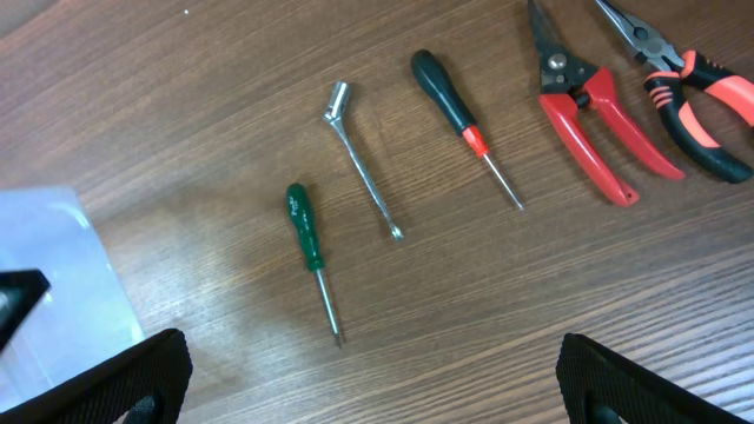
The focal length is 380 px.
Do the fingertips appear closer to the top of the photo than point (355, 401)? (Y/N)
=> Y
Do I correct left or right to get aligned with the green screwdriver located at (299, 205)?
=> left
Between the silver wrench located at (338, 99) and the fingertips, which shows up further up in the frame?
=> the silver wrench located at (338, 99)
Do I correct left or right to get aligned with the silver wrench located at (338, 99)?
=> left
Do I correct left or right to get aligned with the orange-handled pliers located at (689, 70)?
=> right
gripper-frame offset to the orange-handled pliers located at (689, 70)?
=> right: 0.216 m / up: 0.051 m / forward: 0.206 m
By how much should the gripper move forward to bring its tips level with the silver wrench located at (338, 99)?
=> 0.254 m
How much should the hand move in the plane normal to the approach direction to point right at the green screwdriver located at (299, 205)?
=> left: 0.060 m / down: 0.052 m
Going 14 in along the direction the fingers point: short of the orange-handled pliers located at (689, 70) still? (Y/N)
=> N
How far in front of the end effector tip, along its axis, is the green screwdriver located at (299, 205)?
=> 0.208 m
